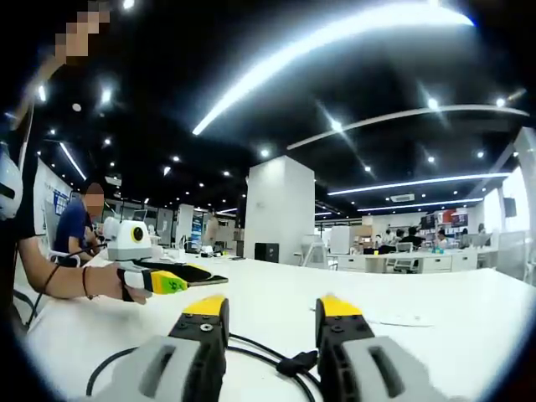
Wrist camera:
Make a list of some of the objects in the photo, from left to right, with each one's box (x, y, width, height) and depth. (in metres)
- black box: [255, 243, 24, 20], 2.810 m
- white cabinet: [338, 255, 28, 17], 2.136 m
- cardboard box: [352, 225, 21, 12], 2.597 m
- office chair: [396, 242, 17, 10], 2.342 m

